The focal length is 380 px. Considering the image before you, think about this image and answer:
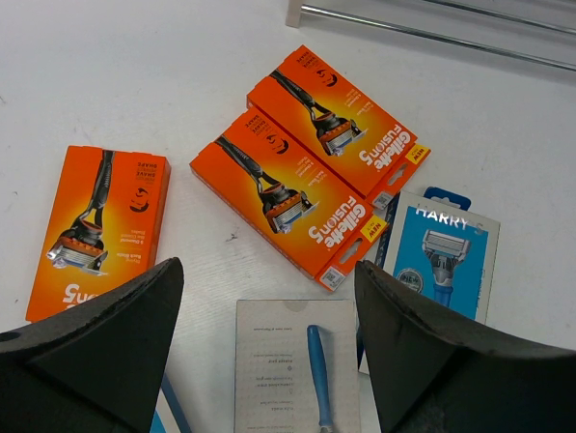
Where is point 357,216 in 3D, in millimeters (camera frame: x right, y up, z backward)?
(72, -1, -396)

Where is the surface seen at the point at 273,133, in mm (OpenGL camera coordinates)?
(-16, 89, -411)

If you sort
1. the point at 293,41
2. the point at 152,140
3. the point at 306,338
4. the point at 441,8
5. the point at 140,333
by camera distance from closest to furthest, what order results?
the point at 140,333
the point at 306,338
the point at 152,140
the point at 293,41
the point at 441,8

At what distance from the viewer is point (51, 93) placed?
423 millimetres

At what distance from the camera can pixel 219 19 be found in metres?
0.475

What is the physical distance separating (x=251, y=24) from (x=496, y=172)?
354 mm

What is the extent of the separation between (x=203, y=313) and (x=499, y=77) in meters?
0.474

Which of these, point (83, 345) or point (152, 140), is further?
point (152, 140)

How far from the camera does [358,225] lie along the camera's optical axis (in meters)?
0.394

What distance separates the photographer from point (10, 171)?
39.3cm

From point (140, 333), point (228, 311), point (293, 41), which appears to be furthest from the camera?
point (293, 41)

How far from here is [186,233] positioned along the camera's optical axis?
1.297ft

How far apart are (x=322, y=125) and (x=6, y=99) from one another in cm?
35.3

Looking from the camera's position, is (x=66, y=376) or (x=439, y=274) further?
(x=439, y=274)

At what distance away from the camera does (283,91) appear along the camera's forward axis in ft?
1.406

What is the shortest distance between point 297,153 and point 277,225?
0.083 meters

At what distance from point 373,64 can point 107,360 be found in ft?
1.581

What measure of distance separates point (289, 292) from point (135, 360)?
296mm

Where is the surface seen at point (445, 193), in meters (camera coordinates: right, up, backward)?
(0.173, 0.025, -0.418)

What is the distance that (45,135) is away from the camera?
1.338 ft

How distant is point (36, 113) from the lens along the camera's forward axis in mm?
414

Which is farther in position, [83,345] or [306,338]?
[306,338]

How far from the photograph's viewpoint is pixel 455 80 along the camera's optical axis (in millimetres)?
491
